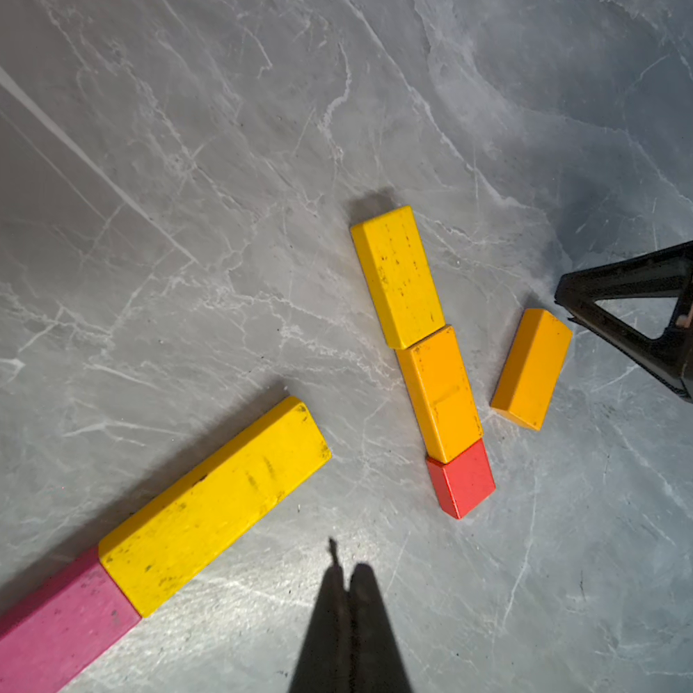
does the gripper's pointing line pass within 5cm of the yellow brick located at 396,276
(A) No
(B) Yes

B

Before grasping the pink brick located at 23,646, should you move the gripper right?
(A) No
(B) Yes

A

Report the distance the pink brick located at 23,646 lies ahead of the fingertips along the gripper's heading.
(A) 3cm
(B) 2cm

A

Would you say the red cube located at 461,479 is left or right of the gripper?
(A) left
(B) right

B

